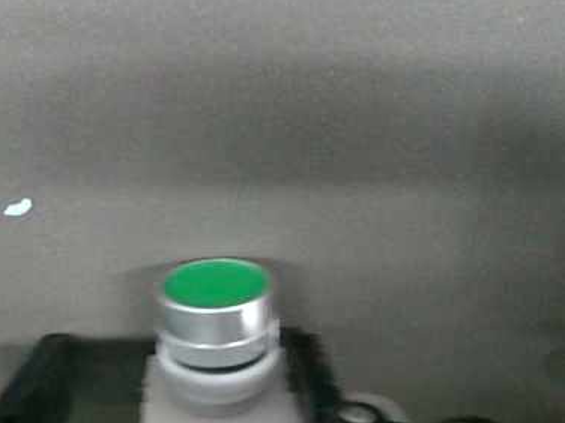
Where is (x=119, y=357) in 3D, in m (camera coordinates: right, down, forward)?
(-0.043, 0.039, 0.153)

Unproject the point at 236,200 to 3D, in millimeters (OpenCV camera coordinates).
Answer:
(-11, -3, 143)

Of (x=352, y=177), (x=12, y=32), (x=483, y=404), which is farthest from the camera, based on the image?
(x=483, y=404)

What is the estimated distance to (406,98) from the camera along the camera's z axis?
14.0cm

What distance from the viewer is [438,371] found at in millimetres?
170

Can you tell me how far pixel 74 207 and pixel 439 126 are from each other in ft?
0.297

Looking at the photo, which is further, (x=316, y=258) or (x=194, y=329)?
(x=316, y=258)

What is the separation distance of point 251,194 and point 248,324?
1.33 inches

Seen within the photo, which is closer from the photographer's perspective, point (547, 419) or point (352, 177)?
point (352, 177)

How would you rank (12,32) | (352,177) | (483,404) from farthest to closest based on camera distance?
1. (483,404)
2. (352,177)
3. (12,32)

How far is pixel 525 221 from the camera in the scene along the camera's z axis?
0.157 m

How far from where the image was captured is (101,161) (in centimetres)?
13.4

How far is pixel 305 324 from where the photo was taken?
0.158m

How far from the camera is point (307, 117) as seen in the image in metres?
0.138

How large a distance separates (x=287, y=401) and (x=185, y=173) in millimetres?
57

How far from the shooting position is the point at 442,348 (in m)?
0.168

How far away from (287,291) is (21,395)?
68mm

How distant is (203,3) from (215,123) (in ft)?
0.090

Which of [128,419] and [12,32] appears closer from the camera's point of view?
[12,32]

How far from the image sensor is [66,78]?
12.5 cm

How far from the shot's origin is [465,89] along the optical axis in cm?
14.2

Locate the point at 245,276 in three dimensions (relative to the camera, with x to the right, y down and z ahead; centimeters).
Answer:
(-0.9, 1.5, 13.4)
